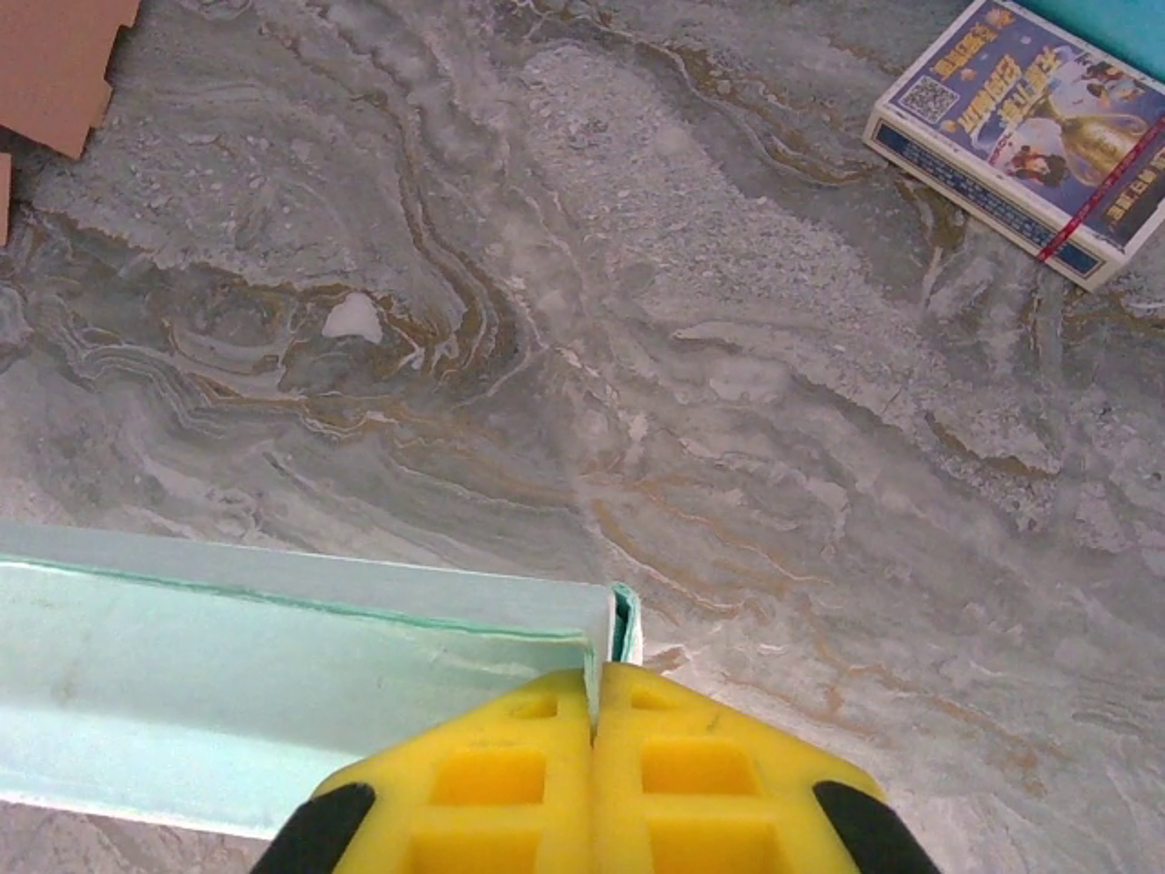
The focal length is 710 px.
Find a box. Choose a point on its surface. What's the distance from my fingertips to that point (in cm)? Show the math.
Where the fingertips would meet: at (593, 707), depth ≈ 9.3 cm
Box: at (1016, 119), depth ≈ 21.8 cm
Forward = object depth - fingertip depth = 21.8 - 9.3 = 12.5 cm
Right of the fingertips ≈ 13.3 cm
Down from the fingertips ≈ -13.4 cm
Total distance = sqrt(forward^2 + right^2 + down^2) = sqrt(12.5^2 + 13.3^2 + (-13.4)^2) = 22.6 cm
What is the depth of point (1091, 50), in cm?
22.1
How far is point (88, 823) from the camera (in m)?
0.21
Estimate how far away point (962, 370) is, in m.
0.22
